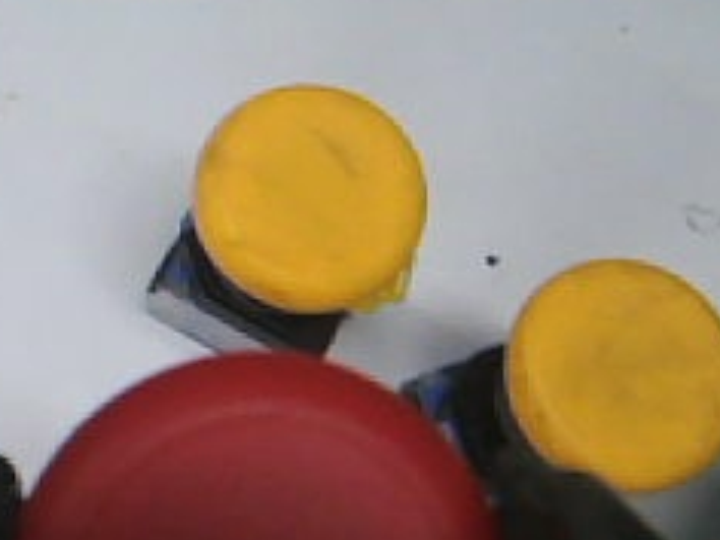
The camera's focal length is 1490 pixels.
The picture puts the yellow button @ (x=312, y=175) at a depth of 239 mm.
The width of the yellow button @ (x=312, y=175) is 37 mm.
